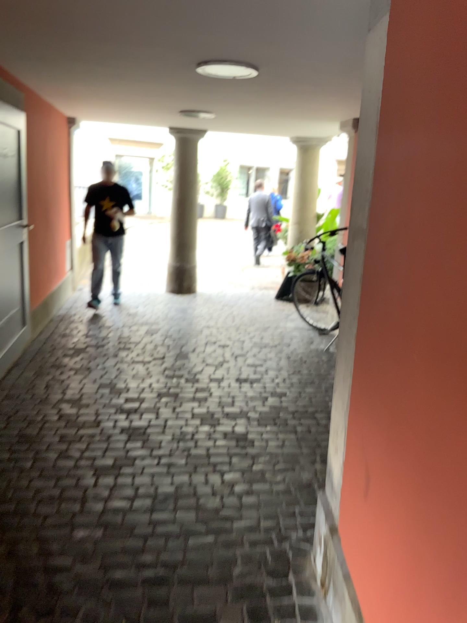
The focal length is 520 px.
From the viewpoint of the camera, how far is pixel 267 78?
325 centimetres

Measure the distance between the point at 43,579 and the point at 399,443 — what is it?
4.53ft

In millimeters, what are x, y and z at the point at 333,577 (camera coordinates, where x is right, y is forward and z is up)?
(346, 1793, -934)

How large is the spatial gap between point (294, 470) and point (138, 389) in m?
1.38

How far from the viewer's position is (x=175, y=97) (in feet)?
13.9

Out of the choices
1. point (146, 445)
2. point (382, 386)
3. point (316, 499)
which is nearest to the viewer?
point (382, 386)

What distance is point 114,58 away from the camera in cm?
303

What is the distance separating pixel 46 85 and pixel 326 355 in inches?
125

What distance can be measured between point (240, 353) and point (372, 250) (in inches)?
125

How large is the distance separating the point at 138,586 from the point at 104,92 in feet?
12.3

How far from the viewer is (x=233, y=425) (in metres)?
3.14

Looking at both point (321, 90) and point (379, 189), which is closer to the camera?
point (379, 189)

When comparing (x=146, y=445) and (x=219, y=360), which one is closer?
(x=146, y=445)

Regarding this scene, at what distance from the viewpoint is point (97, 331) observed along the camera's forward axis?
4.87m

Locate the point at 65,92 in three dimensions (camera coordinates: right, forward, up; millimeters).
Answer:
(-1409, 4406, 1790)

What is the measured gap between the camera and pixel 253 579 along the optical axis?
1.88 metres

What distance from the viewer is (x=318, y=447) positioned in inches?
114

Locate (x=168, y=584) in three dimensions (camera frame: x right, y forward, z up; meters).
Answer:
(-0.23, 1.82, -0.97)

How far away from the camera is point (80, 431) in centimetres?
295

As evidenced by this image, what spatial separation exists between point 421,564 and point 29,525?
166 centimetres

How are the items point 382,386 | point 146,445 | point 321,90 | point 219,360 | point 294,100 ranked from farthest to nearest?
point 219,360 → point 294,100 → point 321,90 → point 146,445 → point 382,386

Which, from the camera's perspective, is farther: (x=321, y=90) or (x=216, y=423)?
(x=321, y=90)

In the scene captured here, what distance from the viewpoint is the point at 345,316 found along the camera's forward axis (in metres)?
1.77
